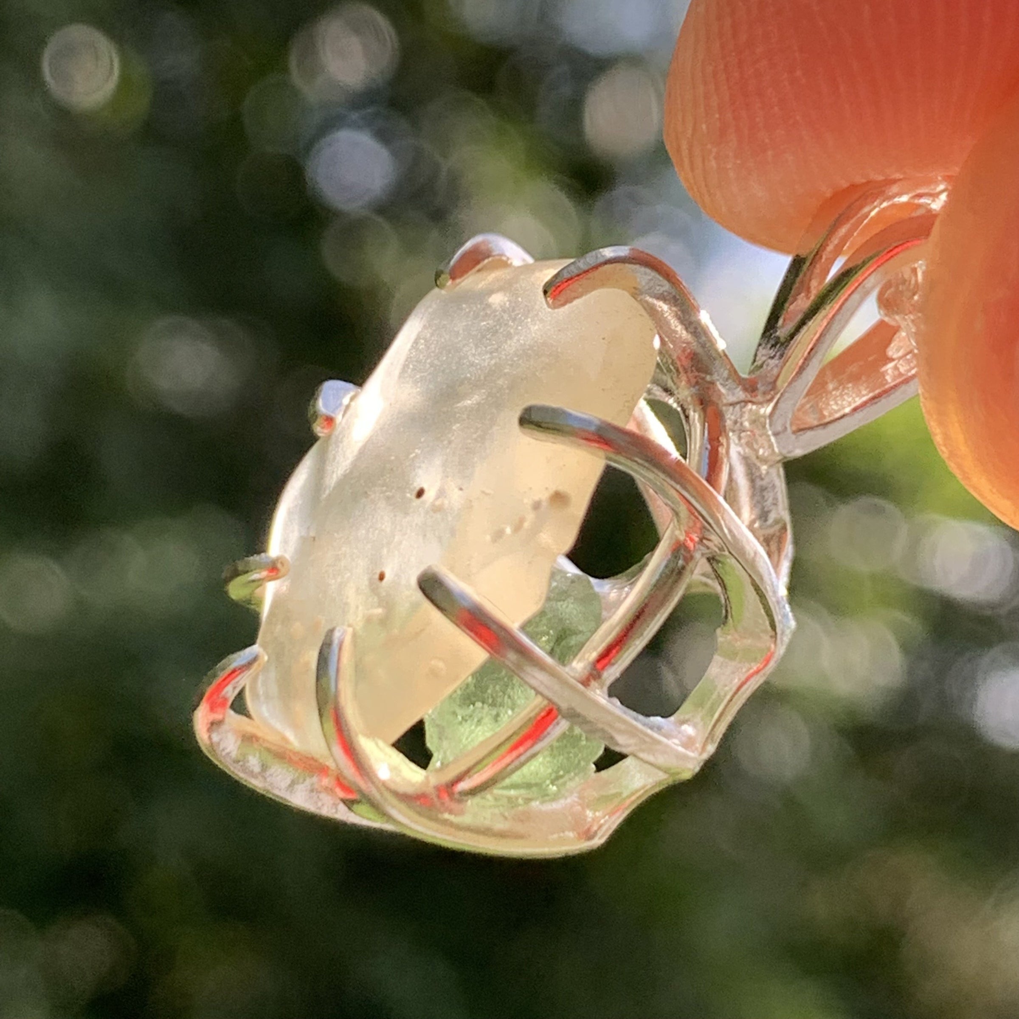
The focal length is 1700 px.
> What's the distance from my viewpoint to the translucent pale yellow stone at x=439, y=490?
Around 4.2 cm.
> What would a ruler say the translucent pale yellow stone at x=439, y=490 is, lengthwise?
I make the translucent pale yellow stone at x=439, y=490 about 1.4 cm.
> Jaw opening for the prong setting at x=633, y=604?
Probably around 1.3 cm.
